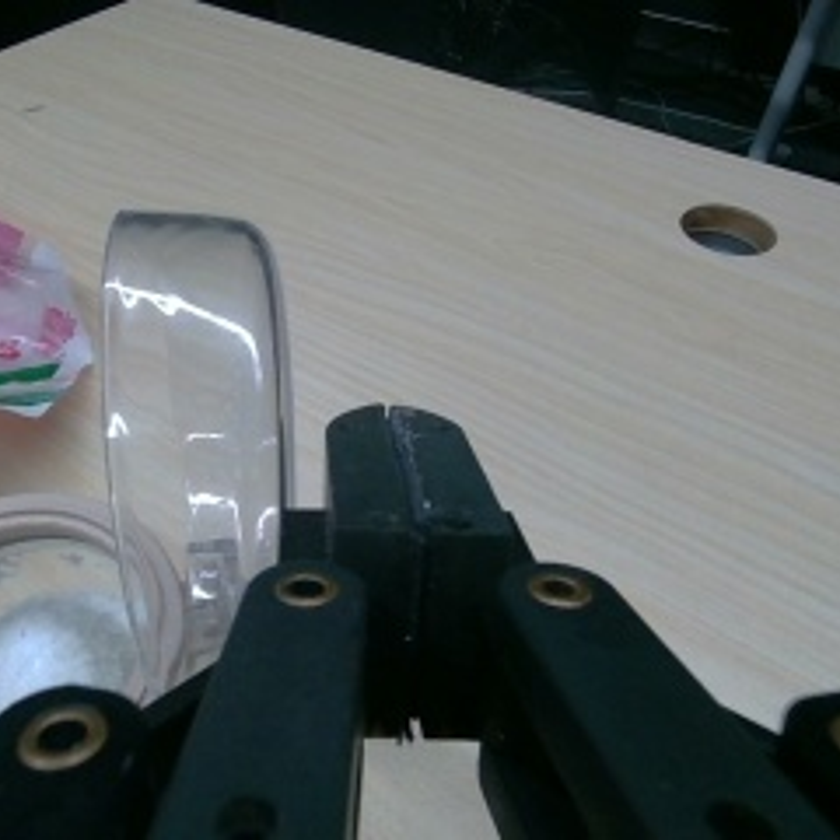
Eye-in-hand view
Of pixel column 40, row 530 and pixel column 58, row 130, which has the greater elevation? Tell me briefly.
It's pixel column 40, row 530.
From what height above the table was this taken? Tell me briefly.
It's 0.242m up.
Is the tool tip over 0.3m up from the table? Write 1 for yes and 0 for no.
0
